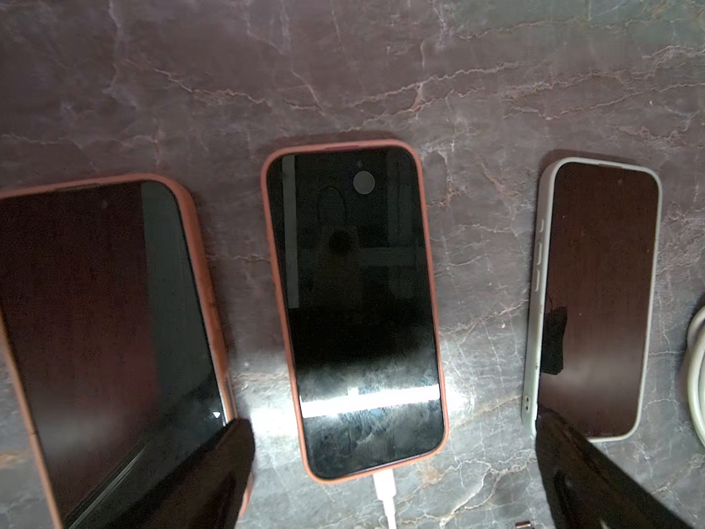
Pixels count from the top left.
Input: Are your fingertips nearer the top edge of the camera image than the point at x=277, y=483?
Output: Yes.
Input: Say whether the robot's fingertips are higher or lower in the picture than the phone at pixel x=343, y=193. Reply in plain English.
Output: The robot's fingertips are lower in the picture.
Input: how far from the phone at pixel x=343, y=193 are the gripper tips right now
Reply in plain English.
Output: The gap between the jaw tips and the phone at pixel x=343, y=193 is about 3.8 in.
